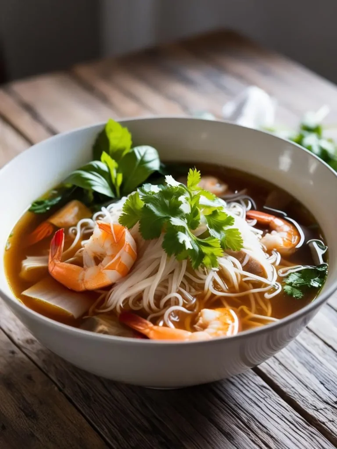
(1) depth from camera for the cilantro sprig @ 183,220
Answer in centimetres.
Solution: 45.8
(2) Measure the shrimp @ 203,326 to the noodle soup @ 166,254, straight line. Answer in centimetres.
Solution: 4.7
(3) What is the longest dimension of the shrimp @ 203,326 in centimetres?
Solution: 6.1
(4) what is distance of the shrimp @ 203,326 to the camera
Answer in centimetres.
Solution: 43.9
(5) Can u tell how long the noodle soup @ 166,254 is
Answer in centimetres.
Solution: 18.1
